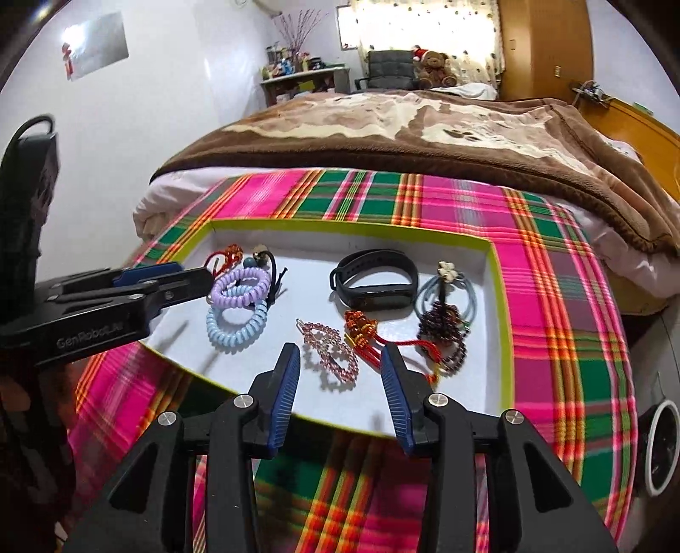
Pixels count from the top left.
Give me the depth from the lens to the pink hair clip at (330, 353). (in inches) The camera is 6.5 in from the pink hair clip at (330, 353).
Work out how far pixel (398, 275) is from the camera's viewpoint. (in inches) 8.2 in.
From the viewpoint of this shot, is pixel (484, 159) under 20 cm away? no
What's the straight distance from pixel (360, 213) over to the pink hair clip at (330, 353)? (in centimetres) About 17.1 cm apart.
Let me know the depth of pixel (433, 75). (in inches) It's 63.2 in away.
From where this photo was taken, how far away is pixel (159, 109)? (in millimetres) I'd say 1037 mm.
